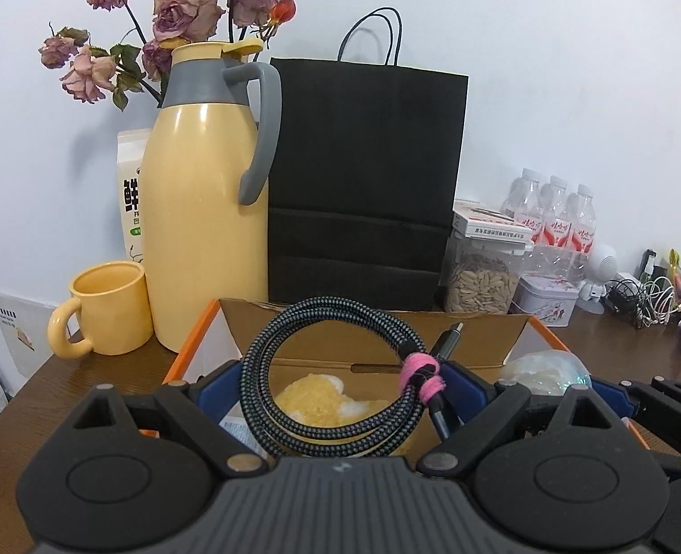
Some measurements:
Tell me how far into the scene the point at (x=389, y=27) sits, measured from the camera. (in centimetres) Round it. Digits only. 40
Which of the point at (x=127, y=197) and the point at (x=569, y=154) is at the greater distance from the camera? point at (x=569, y=154)
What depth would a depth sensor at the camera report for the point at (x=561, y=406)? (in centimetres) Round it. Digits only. 7
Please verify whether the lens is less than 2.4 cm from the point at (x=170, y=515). No
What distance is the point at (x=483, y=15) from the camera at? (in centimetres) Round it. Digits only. 39
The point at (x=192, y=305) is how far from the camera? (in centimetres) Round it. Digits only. 30
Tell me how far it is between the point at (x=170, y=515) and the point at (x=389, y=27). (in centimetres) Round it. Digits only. 57
